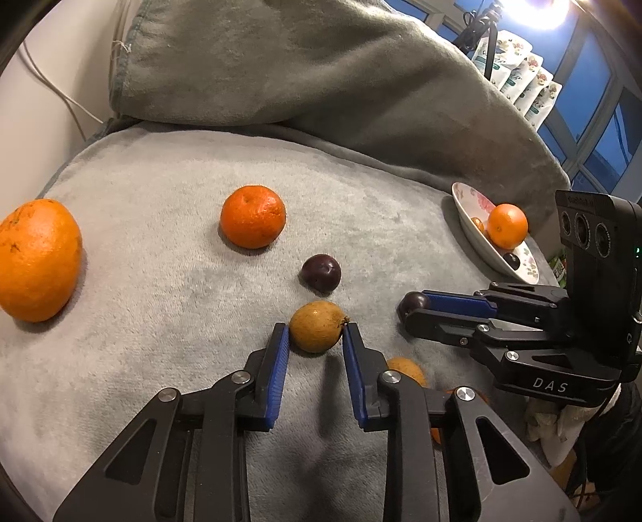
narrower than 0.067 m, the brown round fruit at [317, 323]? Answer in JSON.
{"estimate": true}
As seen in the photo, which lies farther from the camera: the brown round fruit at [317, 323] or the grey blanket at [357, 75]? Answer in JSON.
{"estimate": "grey blanket"}
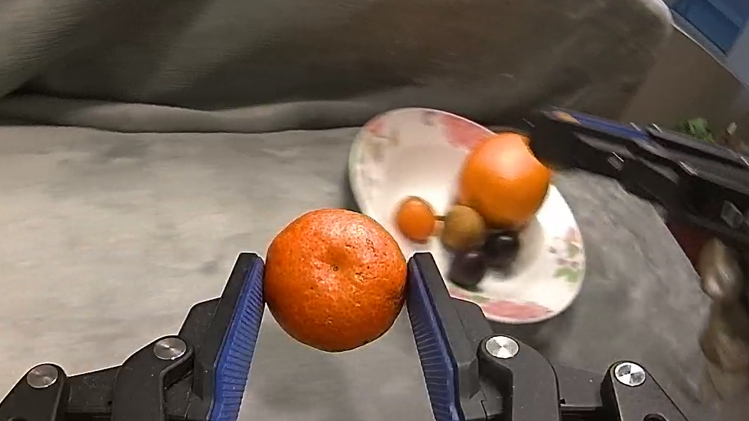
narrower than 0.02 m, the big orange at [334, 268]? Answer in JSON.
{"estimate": false}
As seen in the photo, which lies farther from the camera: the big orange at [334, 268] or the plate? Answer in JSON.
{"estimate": "plate"}
